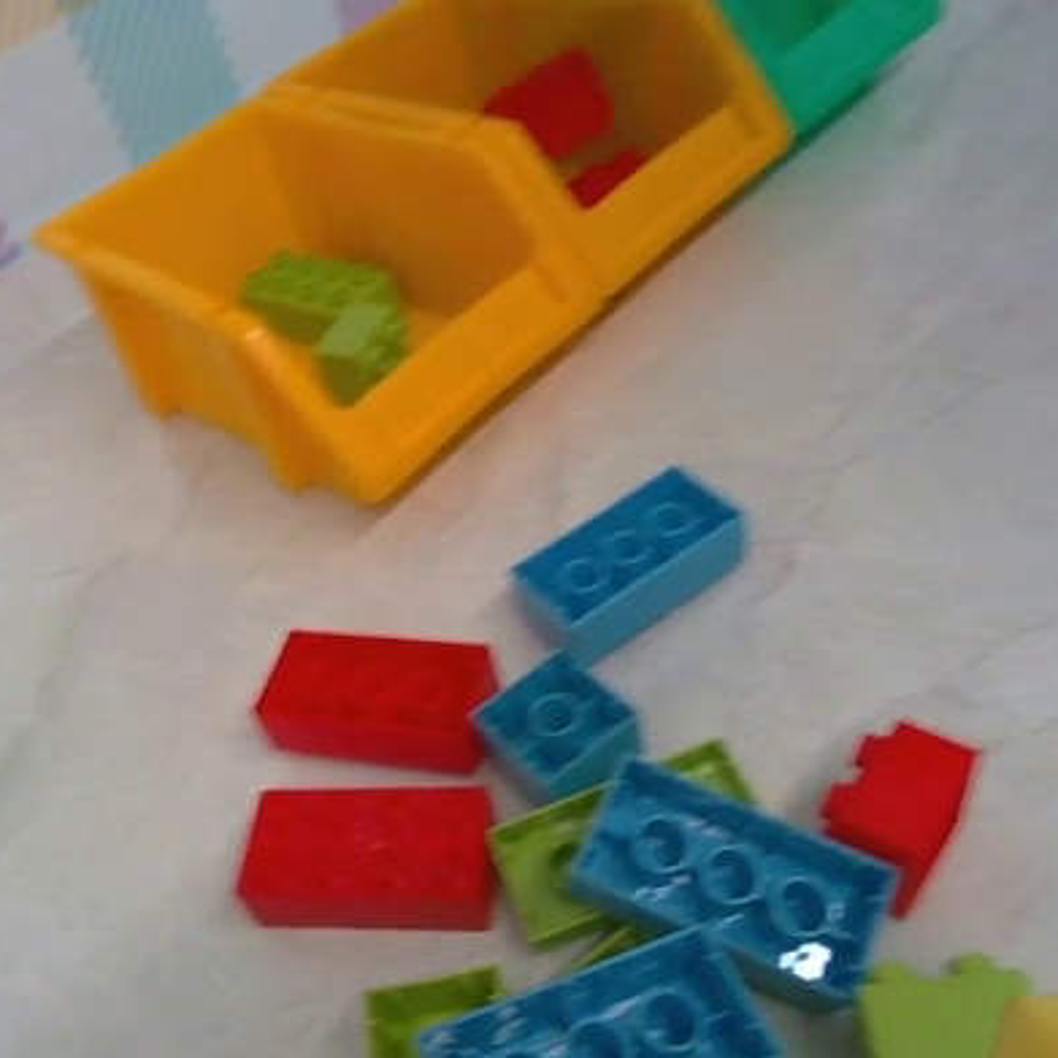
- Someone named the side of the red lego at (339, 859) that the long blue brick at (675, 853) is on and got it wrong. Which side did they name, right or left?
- left
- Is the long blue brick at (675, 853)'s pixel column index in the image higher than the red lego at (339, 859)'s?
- yes
